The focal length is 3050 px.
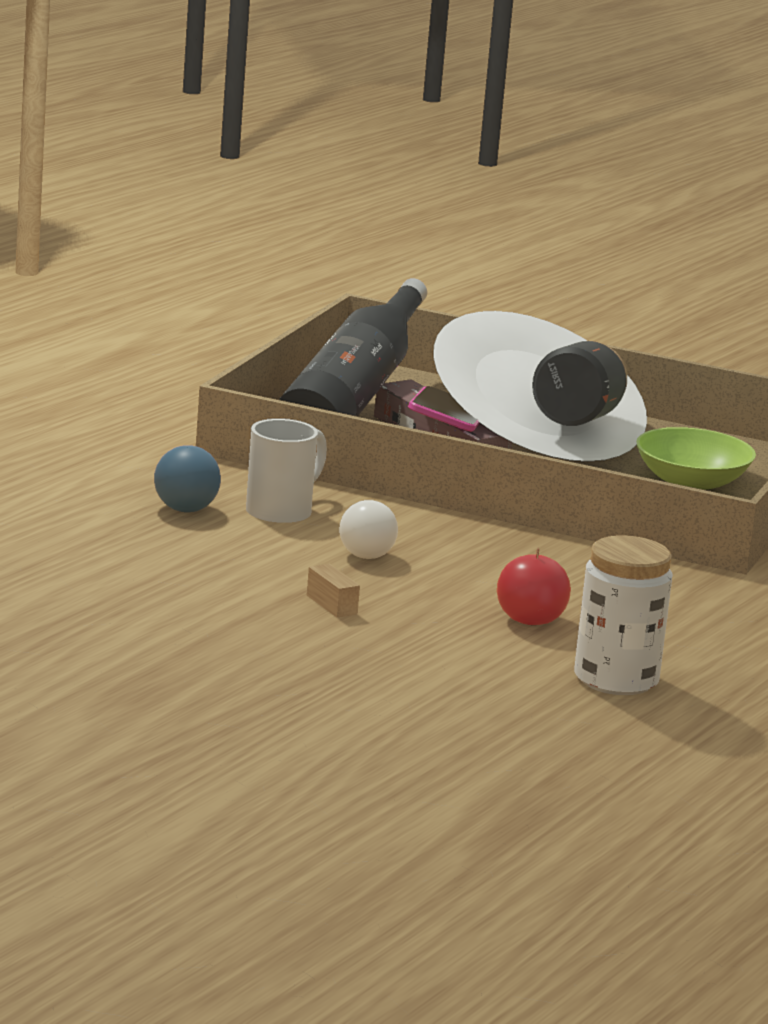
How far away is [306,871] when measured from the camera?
7.699ft

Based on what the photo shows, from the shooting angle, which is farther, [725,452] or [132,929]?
[725,452]

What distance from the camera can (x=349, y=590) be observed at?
2813mm

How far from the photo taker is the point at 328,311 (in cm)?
345.6

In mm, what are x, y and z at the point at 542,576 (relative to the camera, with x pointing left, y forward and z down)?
(-146, 2805, 59)

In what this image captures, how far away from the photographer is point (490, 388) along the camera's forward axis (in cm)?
327.5

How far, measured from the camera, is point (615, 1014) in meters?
2.18

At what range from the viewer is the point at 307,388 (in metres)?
3.18

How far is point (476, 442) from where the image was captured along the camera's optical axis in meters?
3.08

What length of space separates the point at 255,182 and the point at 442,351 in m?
1.02

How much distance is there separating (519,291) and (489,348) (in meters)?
0.53

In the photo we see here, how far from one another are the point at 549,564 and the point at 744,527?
0.870 ft

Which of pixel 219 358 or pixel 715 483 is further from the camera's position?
pixel 219 358

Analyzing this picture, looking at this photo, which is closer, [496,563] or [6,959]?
[6,959]

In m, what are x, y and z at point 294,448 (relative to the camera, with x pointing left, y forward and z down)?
(0.088, 3.003, -0.063)

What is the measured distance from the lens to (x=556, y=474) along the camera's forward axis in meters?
3.05

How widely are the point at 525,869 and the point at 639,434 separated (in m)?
0.99
